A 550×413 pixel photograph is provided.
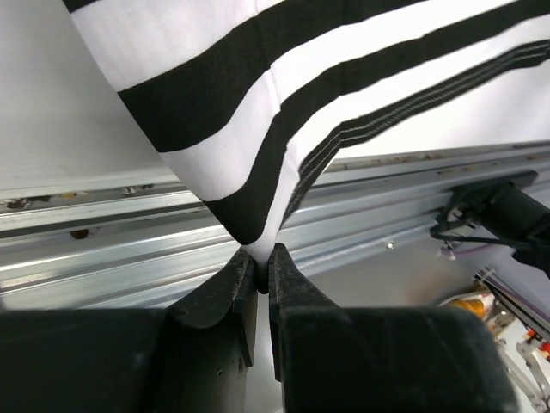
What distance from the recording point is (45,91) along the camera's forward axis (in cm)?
12.0

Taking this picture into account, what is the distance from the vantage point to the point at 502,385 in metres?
0.029

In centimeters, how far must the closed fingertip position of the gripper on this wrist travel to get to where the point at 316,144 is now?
7.7

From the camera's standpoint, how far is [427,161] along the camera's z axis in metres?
0.336

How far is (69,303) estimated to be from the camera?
19.4cm

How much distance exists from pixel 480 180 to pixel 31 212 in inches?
17.11

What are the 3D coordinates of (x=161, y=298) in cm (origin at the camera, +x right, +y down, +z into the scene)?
(-8.0, 6.3, 23.3)

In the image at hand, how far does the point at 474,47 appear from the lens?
0.222m

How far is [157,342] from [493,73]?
0.307 meters

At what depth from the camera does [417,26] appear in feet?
0.607

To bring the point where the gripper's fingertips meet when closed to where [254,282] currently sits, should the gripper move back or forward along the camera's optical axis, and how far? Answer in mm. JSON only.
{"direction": "back", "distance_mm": 32}

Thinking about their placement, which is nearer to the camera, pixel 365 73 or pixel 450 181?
pixel 365 73

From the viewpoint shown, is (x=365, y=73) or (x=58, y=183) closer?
(x=58, y=183)

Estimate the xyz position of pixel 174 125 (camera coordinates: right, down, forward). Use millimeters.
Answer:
(-31, -25, 101)

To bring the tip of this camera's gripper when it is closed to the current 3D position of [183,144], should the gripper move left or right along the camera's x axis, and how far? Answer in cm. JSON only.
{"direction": "left", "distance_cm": 2.3}

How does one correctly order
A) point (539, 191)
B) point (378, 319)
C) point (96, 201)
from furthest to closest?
point (539, 191) > point (96, 201) > point (378, 319)

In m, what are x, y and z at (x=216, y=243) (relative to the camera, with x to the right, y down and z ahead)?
(-0.040, 0.023, 0.229)

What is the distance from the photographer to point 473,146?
32.4 centimetres

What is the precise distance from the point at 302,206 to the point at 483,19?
16.9 cm

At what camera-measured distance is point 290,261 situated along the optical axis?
11.4cm

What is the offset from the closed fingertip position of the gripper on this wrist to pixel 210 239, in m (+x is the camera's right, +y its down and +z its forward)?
(-0.037, 0.004, 0.074)

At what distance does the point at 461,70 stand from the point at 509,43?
0.146 ft

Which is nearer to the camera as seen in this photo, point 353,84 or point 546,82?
point 353,84

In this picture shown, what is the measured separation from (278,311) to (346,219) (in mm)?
230

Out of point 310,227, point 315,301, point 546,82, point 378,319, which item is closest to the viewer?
point 378,319

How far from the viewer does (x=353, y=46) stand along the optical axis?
0.174m

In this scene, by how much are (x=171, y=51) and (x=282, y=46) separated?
0.235 ft
